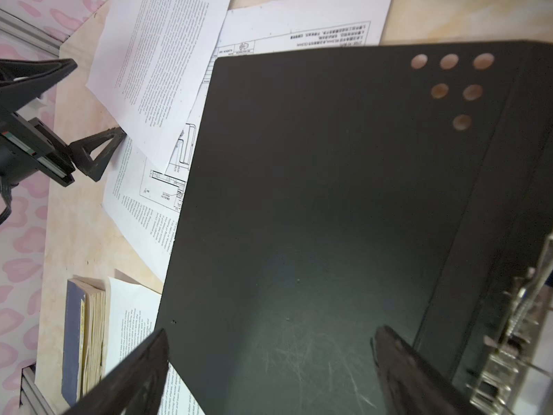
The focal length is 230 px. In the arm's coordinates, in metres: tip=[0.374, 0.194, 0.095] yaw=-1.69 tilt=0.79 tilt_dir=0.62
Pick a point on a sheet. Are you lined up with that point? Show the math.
Sheet: pixel (158, 38)
Where the gripper would land if it went straight down: (332, 294)
Error right in the picture ≈ -0.220 m
Error up in the picture ≈ 0.275 m
Picture right, in the arm's axes = (cos(yaw), sin(yaw)) = (cos(-1.69), sin(-1.69)) = (-0.119, -0.993)
Picture up, in the arm's axes = (-sin(yaw), cos(yaw)) = (0.993, -0.119)
Move = error right · picture right + error up · picture up = -0.220 · (-0.119, -0.993) + 0.275 · (0.993, -0.119) = (0.299, 0.186) m
Target = tip + move = (0.374, 0.194) + (0.299, 0.186) = (0.673, 0.380) m
Distance to move = √(0.299² + 0.186²) = 0.352 m
Lined up (within 0.02 m)? 0.352 ≥ 0.02, so no
